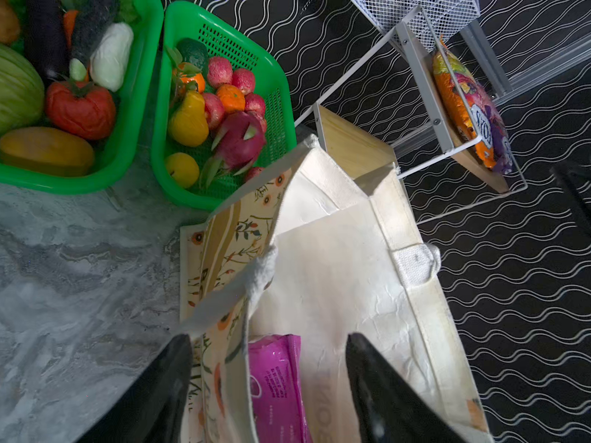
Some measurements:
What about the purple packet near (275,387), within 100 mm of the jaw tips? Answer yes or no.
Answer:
no
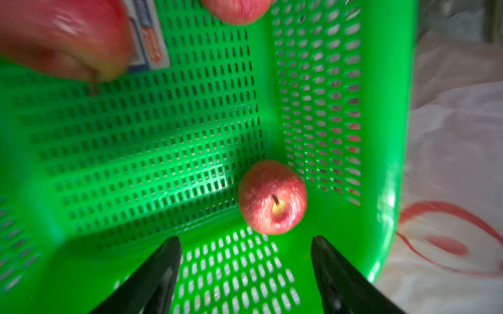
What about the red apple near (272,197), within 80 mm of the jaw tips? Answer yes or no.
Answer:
yes
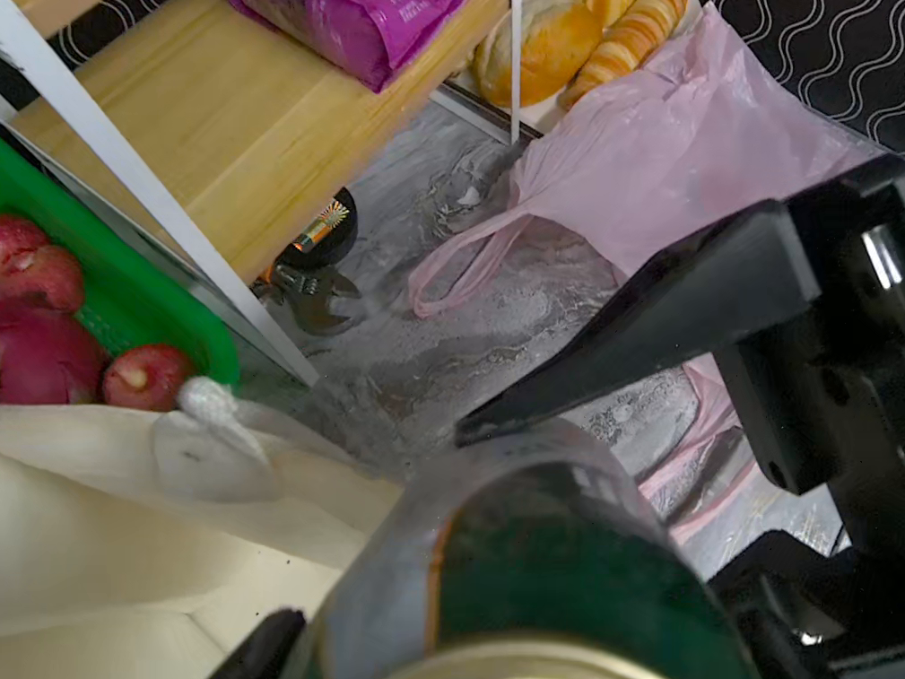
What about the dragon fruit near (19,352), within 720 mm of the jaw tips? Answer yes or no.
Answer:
yes
